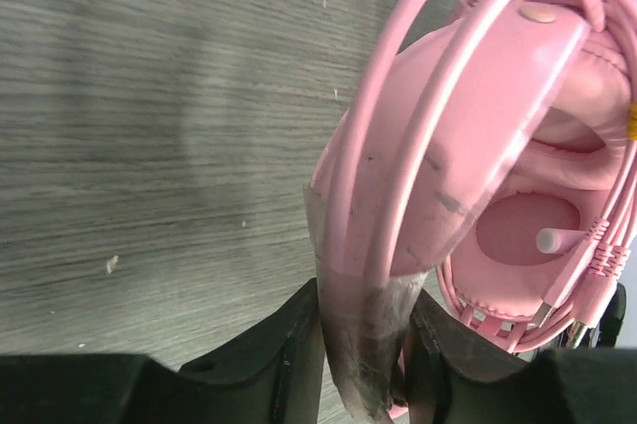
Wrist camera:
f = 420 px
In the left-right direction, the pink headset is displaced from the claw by 3.1 cm to the right.
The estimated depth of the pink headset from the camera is 9.0 cm.
